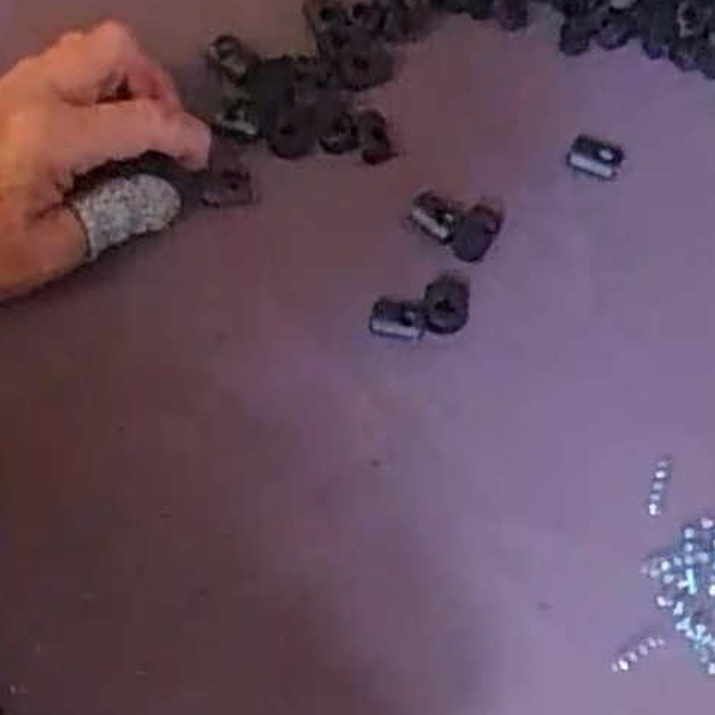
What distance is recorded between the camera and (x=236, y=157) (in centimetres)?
47.1

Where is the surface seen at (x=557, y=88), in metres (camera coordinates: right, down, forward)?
(0.081, -0.111, 0.514)

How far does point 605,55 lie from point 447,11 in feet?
0.232

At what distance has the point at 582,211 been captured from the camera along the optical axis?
0.488 m

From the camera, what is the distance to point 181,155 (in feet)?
1.463

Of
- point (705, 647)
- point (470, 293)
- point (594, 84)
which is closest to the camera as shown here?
point (705, 647)

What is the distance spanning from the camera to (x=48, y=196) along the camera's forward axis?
0.396 m

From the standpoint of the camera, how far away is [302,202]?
46.8 cm

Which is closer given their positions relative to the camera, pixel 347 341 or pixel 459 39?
pixel 347 341

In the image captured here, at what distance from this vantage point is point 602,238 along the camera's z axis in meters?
0.483

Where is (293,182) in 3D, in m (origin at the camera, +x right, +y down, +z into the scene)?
(-0.027, -0.070, 0.472)

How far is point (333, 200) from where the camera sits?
468mm

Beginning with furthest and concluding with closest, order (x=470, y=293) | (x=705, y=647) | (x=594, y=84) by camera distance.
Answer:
(x=594, y=84) > (x=470, y=293) > (x=705, y=647)

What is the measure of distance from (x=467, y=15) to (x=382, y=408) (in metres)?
0.197

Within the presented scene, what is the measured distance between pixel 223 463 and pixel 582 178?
19.5 cm

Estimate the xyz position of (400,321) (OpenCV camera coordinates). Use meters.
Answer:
(0.015, -0.013, 0.441)

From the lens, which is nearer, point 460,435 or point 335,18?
point 460,435

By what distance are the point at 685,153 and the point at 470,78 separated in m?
0.093

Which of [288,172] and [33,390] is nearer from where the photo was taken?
[33,390]

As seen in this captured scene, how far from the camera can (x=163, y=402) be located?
1.358 feet

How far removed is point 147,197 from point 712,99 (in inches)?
9.77

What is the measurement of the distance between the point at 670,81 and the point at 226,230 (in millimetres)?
207

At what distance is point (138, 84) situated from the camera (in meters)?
0.428
